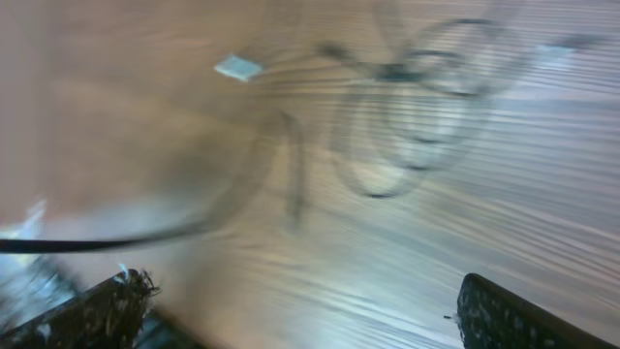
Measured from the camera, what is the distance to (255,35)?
45.6cm

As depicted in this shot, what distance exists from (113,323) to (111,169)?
63.0 centimetres

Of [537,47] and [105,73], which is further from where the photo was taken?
[105,73]

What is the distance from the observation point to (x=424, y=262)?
364mm

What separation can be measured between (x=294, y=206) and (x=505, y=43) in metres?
0.307

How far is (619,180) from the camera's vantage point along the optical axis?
288 millimetres

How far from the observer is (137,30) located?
22.26 inches

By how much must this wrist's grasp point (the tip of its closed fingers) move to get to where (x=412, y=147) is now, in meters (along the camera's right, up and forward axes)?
(0.123, 0.064, 0.271)

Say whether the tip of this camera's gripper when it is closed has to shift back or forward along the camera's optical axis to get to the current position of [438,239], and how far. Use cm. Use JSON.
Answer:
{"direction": "forward", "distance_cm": 26.2}

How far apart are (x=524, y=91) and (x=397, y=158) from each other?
5.63 inches

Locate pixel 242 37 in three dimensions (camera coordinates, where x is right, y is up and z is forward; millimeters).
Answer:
(-96, 201, 465)

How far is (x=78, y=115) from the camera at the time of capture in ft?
2.135

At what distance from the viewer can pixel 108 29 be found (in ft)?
1.972

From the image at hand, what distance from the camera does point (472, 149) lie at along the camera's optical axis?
0.339 m

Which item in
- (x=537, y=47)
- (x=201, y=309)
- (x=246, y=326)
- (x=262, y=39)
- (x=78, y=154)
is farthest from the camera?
(x=78, y=154)

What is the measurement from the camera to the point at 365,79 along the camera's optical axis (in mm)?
387

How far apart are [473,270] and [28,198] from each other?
3.120ft

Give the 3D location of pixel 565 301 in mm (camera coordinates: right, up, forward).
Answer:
(255, -127, 308)

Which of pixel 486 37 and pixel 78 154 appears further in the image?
pixel 78 154

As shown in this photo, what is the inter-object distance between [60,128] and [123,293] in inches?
31.12

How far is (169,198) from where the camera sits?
543 mm

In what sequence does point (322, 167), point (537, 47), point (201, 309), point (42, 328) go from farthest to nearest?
1. point (201, 309)
2. point (322, 167)
3. point (537, 47)
4. point (42, 328)

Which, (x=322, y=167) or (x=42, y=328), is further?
(x=322, y=167)

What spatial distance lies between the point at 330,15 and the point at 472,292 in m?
0.395

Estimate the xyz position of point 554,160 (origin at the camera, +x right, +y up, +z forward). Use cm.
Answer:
(24.5, 1.2, 30.8)

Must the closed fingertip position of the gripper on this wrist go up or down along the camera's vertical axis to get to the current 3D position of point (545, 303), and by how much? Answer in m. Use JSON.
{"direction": "down", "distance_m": 0.098}

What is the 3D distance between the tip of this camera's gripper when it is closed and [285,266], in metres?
0.366
